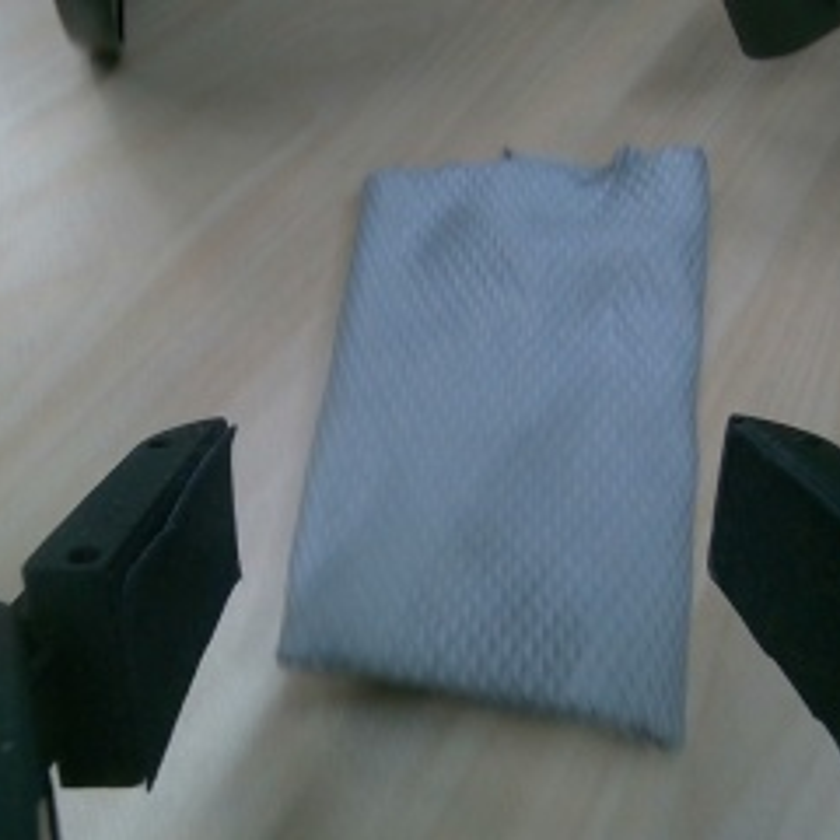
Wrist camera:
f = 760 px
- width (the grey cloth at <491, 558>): 8.2 cm.
